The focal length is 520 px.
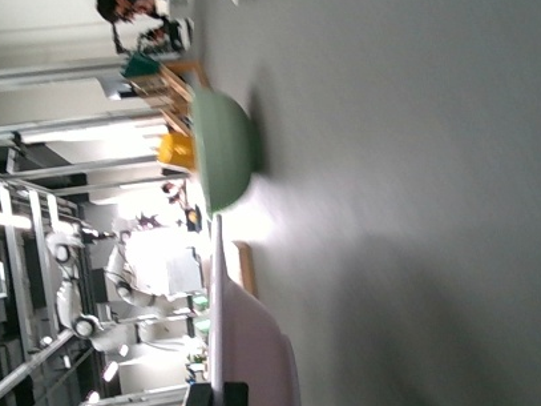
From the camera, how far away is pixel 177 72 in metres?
1.177

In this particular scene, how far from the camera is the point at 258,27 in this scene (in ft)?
1.386

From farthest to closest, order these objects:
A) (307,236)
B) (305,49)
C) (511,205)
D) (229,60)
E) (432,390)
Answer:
(229,60) > (307,236) > (305,49) > (432,390) > (511,205)

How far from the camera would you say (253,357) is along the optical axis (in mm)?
186

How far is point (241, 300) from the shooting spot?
0.206 meters

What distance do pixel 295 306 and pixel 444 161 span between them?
0.904ft

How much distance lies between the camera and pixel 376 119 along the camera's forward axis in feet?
0.674

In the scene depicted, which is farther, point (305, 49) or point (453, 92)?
point (305, 49)

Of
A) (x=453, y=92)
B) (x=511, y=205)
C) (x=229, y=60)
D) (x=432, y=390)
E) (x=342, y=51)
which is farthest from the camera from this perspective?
(x=229, y=60)

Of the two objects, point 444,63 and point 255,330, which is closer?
point 444,63

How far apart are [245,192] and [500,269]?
394 millimetres

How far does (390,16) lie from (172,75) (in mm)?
952

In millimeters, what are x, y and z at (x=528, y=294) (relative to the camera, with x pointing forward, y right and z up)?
(126, 62, -22)

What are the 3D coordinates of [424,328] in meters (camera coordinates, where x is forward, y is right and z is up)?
(0.184, 0.055, -0.045)

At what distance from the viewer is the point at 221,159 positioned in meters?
0.474

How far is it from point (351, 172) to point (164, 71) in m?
0.947

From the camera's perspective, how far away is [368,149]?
217mm

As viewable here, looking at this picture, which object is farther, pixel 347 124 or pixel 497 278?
pixel 347 124

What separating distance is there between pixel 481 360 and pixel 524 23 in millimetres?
90

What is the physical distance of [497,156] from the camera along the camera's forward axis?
132 millimetres

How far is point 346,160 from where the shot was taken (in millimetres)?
248

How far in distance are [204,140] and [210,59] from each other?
0.439 m

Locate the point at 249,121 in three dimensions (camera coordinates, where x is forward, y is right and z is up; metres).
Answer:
(0.509, -0.022, 0.078)
